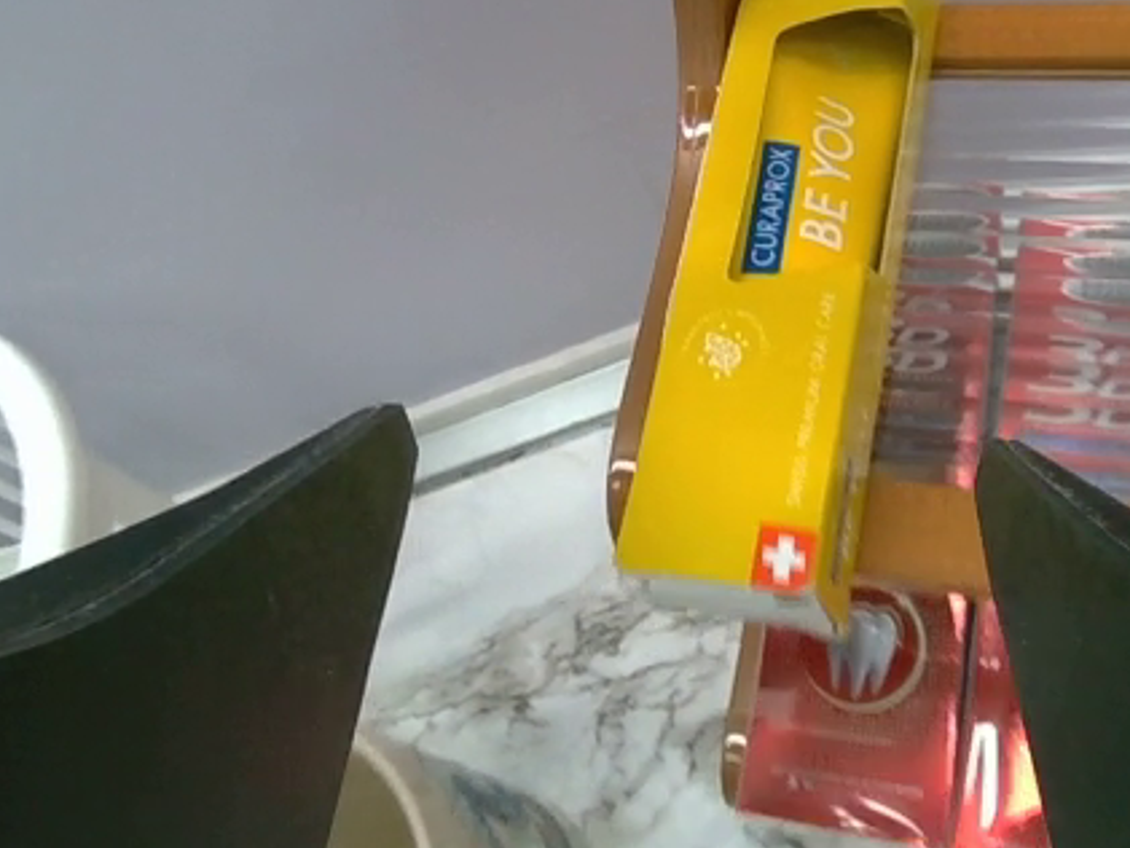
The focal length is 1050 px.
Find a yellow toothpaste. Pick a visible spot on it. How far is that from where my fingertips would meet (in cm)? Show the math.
Where the fingertips would meet: at (681, 467), depth ≈ 14.9 cm
Yellow toothpaste: at (758, 430), depth ≈ 18.0 cm
Ahead = object depth − fingertip depth = 18.0 − 14.9 = 3.1 cm
Right of the fingertips ≈ 1.2 cm
Down from the fingertips ≈ -0.2 cm
Straight-line distance = √(ahead² + right² + down²) = √(3.1² + 1.2² + (-0.2)²) = 3.3 cm
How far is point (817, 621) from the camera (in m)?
0.177
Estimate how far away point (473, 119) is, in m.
0.317
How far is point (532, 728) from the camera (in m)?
0.362
